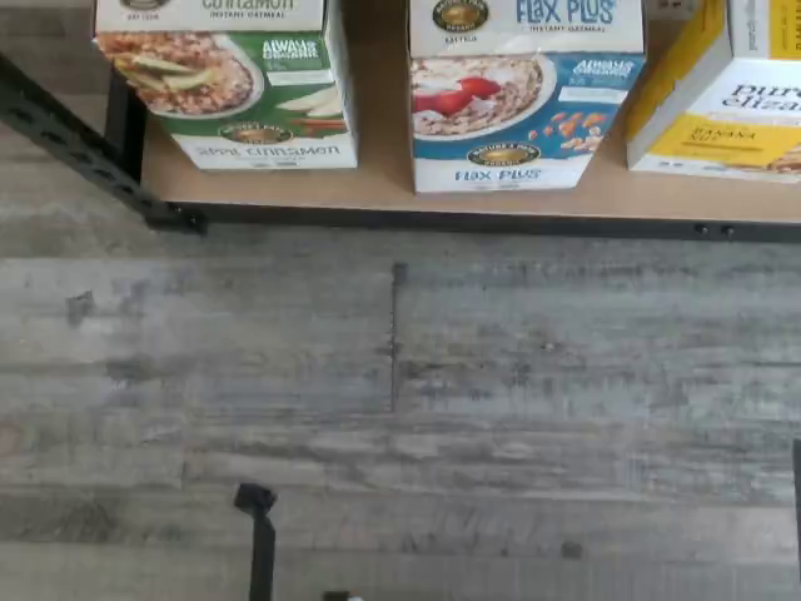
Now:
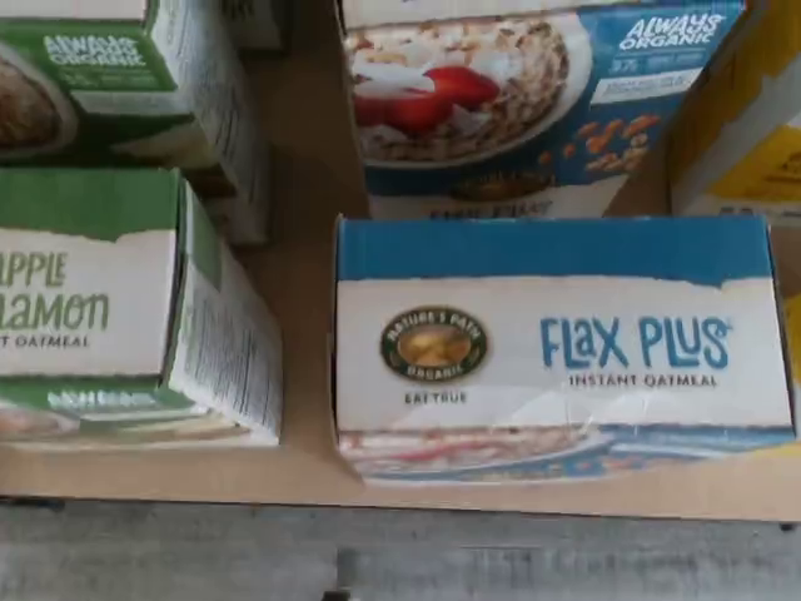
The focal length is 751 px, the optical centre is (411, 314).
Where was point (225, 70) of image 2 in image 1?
out of view
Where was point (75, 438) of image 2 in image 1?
[248, 123]
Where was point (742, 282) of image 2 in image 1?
out of view
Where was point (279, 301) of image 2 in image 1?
[356, 75]
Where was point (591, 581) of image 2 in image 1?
[568, 283]
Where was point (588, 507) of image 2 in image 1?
[562, 210]
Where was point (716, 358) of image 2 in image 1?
[605, 21]
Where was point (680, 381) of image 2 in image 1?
[586, 32]
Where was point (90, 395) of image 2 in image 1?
[287, 44]
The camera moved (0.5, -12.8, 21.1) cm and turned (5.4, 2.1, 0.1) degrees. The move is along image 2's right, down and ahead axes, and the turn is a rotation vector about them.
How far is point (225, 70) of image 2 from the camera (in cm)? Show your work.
Match in image 1: out of view, so can't triangulate
Depth ≈ 31.8 cm
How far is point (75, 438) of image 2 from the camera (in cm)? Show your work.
Match in image 1: (248, 123)
Lens distortion: small
Without the rotation = (248, 123) rotated by (-5.4, -2.1, -0.1) degrees = (222, 196)
Parallax in y = 196 - 438 = -242 px
Pixels from centre = 196 - 314 = -118 px
Depth = (focal length × move down - pixels from centre × move ahead) / parallax = (751 × (-12.8) - (-118) × 21.1) / (-242) = (-9612.8 - (-2489.8)) / (-242) = -7123 / (-242) = 29.4 cm
